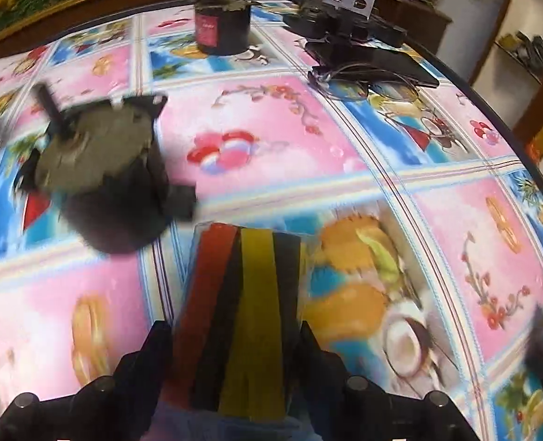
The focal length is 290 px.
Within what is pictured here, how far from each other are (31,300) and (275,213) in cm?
14.8

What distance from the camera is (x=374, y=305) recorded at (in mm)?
138

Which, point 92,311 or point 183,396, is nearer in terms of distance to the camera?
point 183,396

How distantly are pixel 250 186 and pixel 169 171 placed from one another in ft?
0.169

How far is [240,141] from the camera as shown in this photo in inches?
7.37

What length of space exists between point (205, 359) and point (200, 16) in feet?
0.959

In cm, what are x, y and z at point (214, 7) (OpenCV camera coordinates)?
(-4.5, -20.9, 21.7)

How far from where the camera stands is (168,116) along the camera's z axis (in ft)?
0.644

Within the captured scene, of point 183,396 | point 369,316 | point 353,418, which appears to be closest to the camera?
point 353,418

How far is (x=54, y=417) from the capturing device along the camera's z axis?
0.158 ft

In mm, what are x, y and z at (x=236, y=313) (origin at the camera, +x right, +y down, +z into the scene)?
(-13, 35, 105)

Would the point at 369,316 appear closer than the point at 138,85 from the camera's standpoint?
Yes

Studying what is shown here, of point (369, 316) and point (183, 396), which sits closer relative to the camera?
point (183, 396)

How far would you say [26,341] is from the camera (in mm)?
99

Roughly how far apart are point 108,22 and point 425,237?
21.28 inches

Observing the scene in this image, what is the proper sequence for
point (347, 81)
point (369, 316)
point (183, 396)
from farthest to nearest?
point (347, 81) → point (369, 316) → point (183, 396)

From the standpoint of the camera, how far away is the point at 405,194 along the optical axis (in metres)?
0.183

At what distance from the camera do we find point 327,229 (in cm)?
15.8

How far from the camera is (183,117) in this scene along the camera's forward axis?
0.197m

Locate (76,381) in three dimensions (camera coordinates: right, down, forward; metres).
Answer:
(-0.091, 0.075, 0.096)

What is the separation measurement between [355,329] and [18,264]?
196 millimetres

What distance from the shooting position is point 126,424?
0.190ft

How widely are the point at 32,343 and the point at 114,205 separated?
0.094 metres
